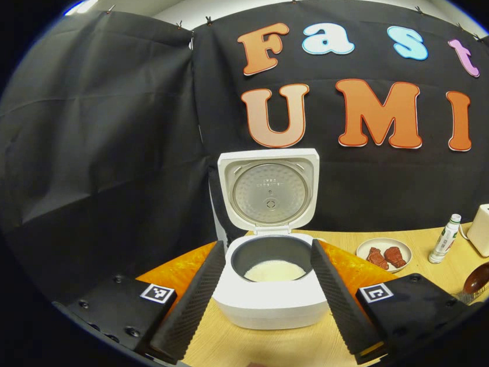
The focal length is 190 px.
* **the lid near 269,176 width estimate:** 9 inches
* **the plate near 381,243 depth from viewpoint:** 21 inches
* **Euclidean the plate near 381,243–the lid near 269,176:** 20 inches
